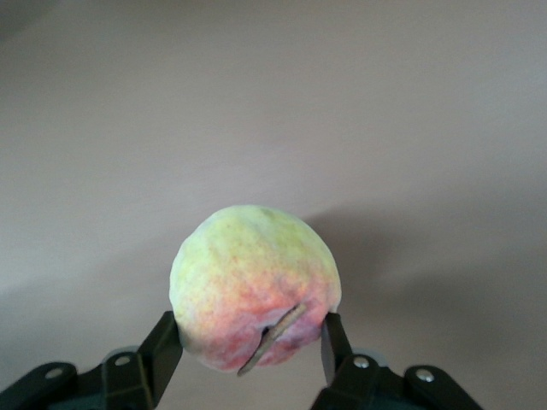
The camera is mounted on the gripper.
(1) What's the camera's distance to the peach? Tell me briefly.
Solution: Depth: 13.3 cm.
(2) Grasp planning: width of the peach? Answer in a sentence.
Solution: My estimate is 7.7 cm.
